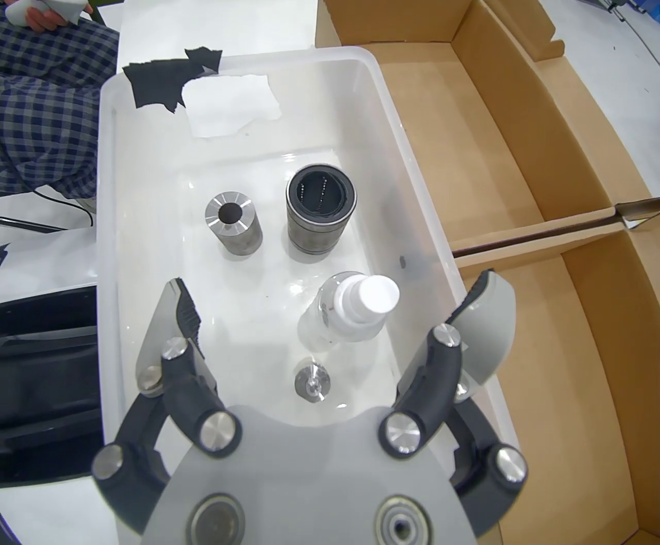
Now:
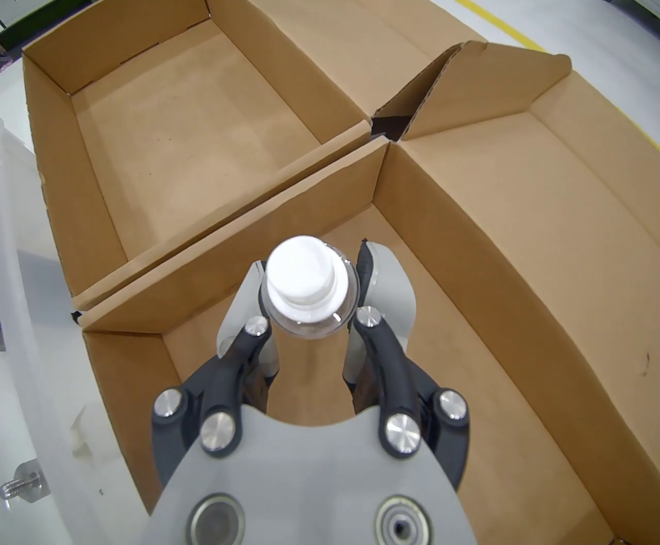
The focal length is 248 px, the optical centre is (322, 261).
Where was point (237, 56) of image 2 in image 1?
[472, 89]
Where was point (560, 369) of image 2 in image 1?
out of view
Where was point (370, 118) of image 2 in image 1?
[615, 208]
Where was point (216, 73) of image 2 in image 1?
[455, 95]
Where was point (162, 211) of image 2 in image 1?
hidden
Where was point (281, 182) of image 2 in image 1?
[565, 226]
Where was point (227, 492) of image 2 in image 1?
on the gripper
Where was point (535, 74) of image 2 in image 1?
out of view
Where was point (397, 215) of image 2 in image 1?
[584, 272]
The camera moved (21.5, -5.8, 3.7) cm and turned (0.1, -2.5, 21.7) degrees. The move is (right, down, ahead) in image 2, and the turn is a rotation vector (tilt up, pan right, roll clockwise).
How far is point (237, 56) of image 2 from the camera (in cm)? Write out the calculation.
In image 1: (472, 89)
Lens distortion: too large to triangulate
Depth by eye ≈ 27.4 cm
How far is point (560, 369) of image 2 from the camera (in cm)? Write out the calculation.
In image 1: out of view, so can't triangulate
Depth by eye ≈ 12.7 cm
